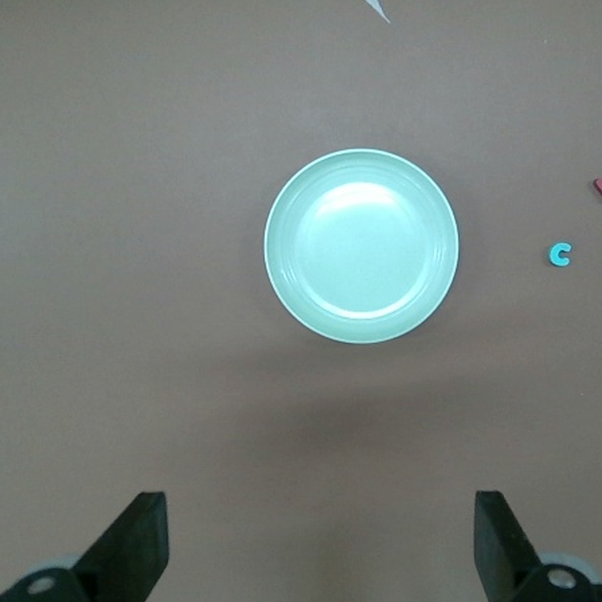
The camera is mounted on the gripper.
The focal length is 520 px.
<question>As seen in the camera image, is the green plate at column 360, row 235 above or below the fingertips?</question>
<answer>above</answer>
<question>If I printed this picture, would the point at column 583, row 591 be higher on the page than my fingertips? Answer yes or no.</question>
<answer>no</answer>
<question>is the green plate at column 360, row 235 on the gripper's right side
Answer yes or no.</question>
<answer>yes</answer>
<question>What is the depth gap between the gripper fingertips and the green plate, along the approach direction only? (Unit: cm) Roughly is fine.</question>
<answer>39 centimeters</answer>
